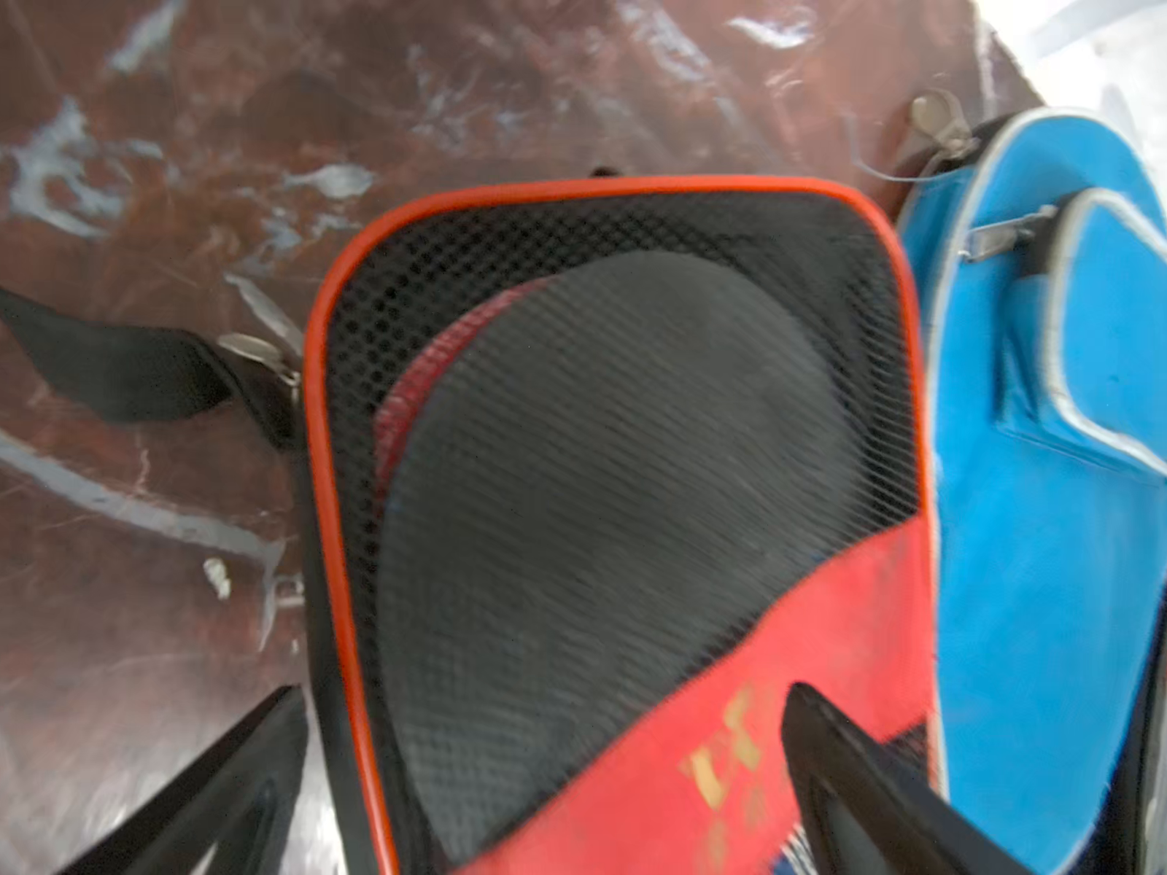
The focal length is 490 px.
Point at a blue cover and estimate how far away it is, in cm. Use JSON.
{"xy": [1074, 341], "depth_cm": 16.7}
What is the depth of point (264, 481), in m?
0.11
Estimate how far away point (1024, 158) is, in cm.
17.7
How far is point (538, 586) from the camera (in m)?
0.11
